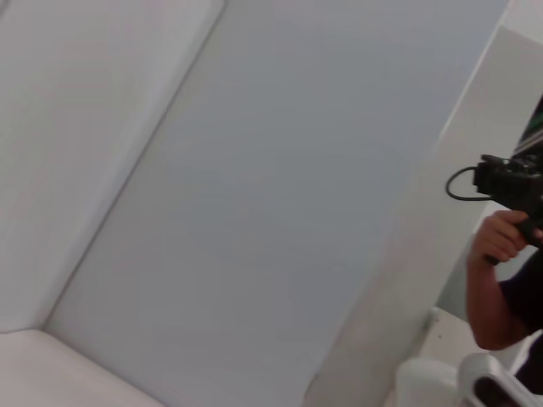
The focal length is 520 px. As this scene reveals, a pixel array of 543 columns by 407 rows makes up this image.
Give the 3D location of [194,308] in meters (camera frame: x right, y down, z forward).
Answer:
(-0.102, 0.147, 0.743)

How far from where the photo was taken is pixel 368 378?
1338mm

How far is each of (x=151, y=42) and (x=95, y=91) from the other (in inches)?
4.28

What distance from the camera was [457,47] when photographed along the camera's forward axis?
731mm

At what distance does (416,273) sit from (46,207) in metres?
0.977

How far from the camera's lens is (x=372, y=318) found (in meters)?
1.340

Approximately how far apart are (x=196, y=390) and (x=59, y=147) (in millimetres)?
380

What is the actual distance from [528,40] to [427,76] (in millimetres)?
724

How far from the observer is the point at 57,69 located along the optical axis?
0.523 m

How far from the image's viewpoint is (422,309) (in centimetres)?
134.5

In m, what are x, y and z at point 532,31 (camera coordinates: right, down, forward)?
(0.657, -0.431, 1.286)

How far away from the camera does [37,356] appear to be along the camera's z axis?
2.221ft

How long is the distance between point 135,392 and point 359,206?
410 millimetres

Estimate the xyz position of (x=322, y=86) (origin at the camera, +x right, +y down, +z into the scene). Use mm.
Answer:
(83, -175, 753)

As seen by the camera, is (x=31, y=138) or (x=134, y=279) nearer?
(x=31, y=138)

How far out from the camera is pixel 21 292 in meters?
0.677

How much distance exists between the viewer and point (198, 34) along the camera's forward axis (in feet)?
2.510

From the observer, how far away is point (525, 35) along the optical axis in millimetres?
1288

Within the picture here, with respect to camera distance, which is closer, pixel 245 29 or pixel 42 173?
pixel 42 173

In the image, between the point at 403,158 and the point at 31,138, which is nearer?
the point at 31,138

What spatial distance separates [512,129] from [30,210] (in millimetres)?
1135
